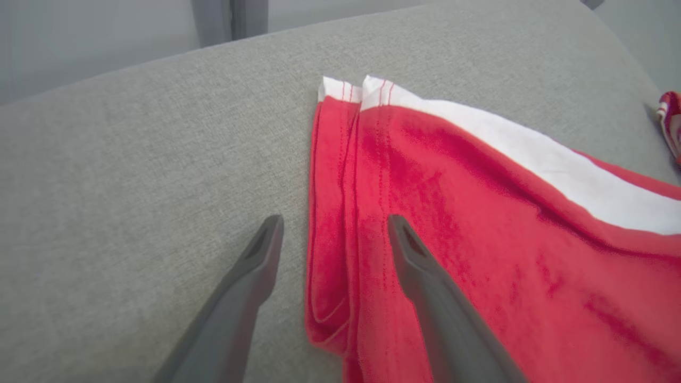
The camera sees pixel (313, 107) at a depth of 15cm.
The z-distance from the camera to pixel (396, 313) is 11cm.
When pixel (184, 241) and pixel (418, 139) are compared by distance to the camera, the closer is pixel (184, 241).
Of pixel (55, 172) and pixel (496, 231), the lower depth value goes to pixel (55, 172).
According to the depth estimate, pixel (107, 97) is 12cm from the camera.
